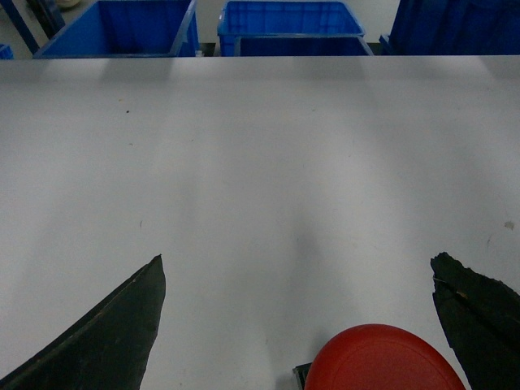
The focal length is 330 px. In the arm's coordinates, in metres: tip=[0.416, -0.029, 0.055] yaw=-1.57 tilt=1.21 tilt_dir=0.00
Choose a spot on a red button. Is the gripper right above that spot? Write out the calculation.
Red button: pixel (382, 361)
Spot straight below the gripper: (286, 337)
Gap right in the image ≈ 0.022 m
Gap up in the image ≈ -0.024 m
Image right, in the arm's axes = (cos(yaw), sin(yaw)) = (cos(-1.57), sin(-1.57)) = (0.001, -1.000)
Image up, in the arm's axes = (-sin(yaw), cos(yaw)) = (1.000, 0.001)
Move = gap right * image right + gap up * image up = 0.022 * (0.001, -1.000) + (-0.024) * (1.000, 0.001) = (-0.024, -0.022) m
New position = tip + move = (0.416, -0.029) + (-0.024, -0.022) = (0.392, -0.051) m
Distance to move = sqrt((-0.024)^2 + (-0.022)^2) = 0.033 m
Lined up (within 0.02 m)? 0.033 >= 0.02, so no
